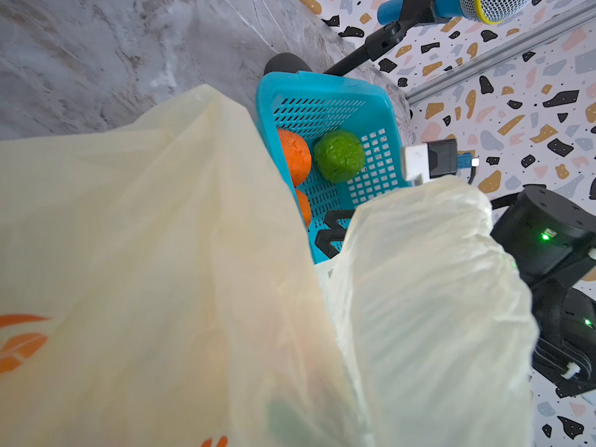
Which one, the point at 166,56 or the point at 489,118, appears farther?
the point at 489,118

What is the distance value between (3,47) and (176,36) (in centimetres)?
13.4

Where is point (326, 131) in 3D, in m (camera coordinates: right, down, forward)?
(0.044, -0.125, 0.399)

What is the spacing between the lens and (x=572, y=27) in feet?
1.832

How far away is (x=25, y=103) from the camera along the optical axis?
203mm

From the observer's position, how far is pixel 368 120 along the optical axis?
0.404 m

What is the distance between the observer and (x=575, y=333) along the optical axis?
0.214 meters

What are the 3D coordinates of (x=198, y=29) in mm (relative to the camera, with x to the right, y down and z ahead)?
(-107, -196, 307)

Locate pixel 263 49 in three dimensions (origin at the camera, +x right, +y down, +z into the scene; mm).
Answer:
(-45, -218, 374)

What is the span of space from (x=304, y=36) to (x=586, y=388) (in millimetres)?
532

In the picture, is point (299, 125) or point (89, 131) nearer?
point (89, 131)

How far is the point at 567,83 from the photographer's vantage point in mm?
571

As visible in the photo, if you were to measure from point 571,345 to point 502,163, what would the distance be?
1.854ft

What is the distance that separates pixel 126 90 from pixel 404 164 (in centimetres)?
25.3

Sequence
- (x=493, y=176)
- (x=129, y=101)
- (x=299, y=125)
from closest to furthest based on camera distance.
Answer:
(x=129, y=101)
(x=299, y=125)
(x=493, y=176)

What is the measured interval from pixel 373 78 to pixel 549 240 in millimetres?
513

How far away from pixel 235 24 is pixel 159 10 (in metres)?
0.095

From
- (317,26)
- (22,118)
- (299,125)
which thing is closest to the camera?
(22,118)

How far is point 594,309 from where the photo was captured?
0.237m

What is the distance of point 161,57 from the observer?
10.79 inches

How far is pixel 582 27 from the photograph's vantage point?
551mm

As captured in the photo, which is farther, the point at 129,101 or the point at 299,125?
the point at 299,125

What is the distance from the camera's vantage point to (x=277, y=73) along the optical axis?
234mm
